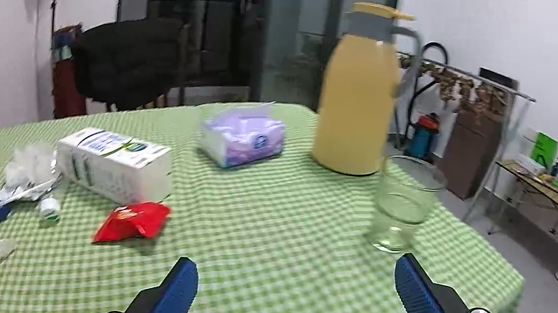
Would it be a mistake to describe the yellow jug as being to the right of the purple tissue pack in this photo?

No

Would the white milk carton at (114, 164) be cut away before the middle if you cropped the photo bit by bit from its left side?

Yes

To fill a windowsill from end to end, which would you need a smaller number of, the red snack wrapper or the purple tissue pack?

The purple tissue pack

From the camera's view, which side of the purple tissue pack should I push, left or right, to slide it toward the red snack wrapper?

Right

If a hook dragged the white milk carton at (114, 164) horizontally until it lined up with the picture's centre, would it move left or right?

Right

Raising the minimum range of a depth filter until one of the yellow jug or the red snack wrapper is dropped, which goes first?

The red snack wrapper

